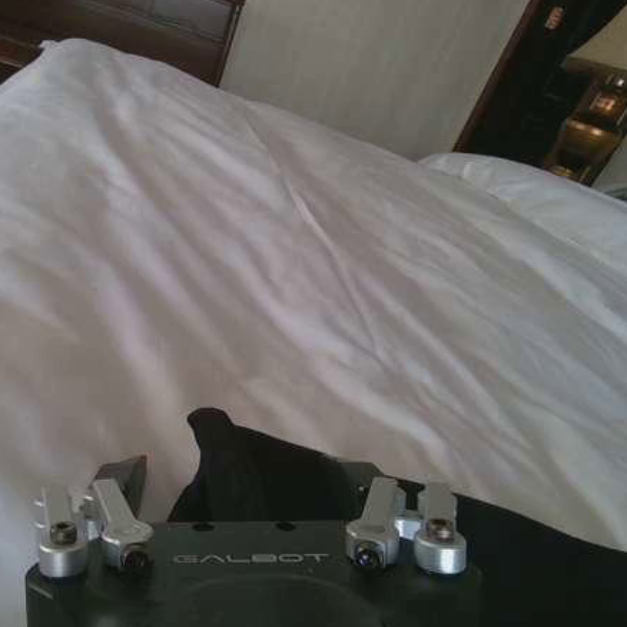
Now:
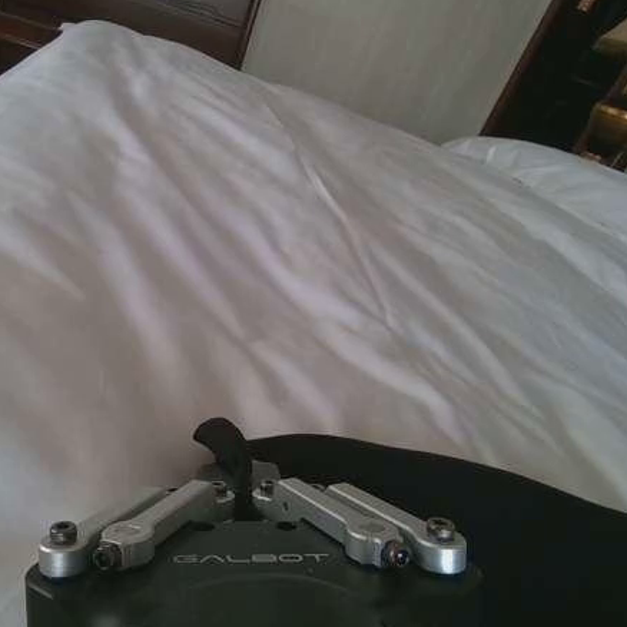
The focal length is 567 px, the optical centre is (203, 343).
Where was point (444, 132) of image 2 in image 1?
[419, 146]
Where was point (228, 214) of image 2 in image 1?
[217, 243]
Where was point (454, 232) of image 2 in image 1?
[436, 255]
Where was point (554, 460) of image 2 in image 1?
[542, 490]
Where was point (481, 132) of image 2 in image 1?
[455, 146]
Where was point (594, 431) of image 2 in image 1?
[578, 458]
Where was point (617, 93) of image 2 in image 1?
[585, 109]
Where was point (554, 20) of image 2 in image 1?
[523, 38]
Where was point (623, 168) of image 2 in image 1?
[592, 181]
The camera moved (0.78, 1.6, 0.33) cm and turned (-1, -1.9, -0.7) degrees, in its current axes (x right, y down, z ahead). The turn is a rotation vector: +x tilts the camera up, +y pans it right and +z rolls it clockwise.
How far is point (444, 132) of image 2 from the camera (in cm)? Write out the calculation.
Same point in image 1: (419, 146)
Lens distortion: small
Corrected for the turn = (419, 146) rotated by (1, 1.9, 0.7) degrees = (445, 135)
Disparity in y = 135 - 132 = 3 px, too small to triangulate
Depth: about 338.3 cm
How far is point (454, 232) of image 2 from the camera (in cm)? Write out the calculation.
Same point in image 1: (436, 255)
Lens distortion: small
Corrected for the turn = (436, 255) rotated by (1, 1.9, 0.7) degrees = (460, 247)
Disparity in y = 247 - 232 = 15 px
Pixels from centre = 247 - 343 = -96 px
Depth = (focal length * move down - pixels from centre * move ahead) / disparity = (567 * 1.6 - (-96) * 0.33) / 15 = (907.2 - (-31.68)) / 15 = 938.88 / 15 = 62.6 cm
